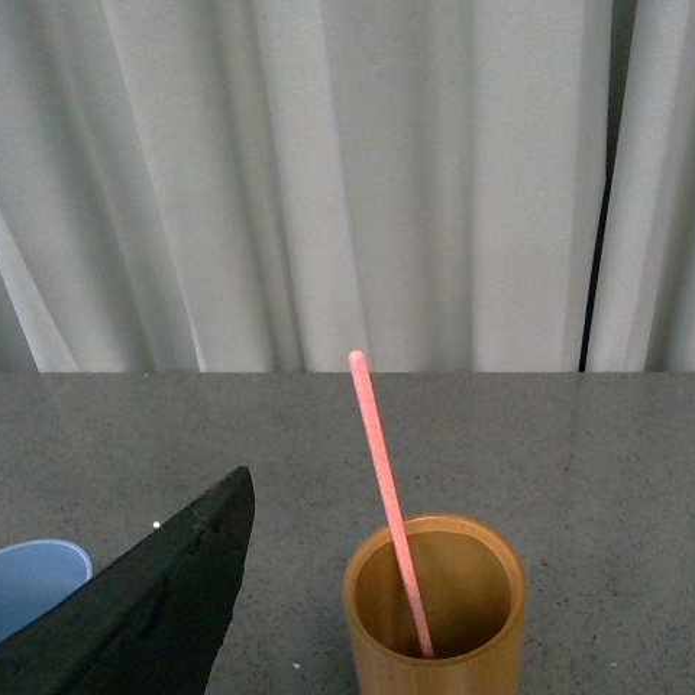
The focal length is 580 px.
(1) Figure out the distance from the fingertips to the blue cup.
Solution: 31.9 centimeters
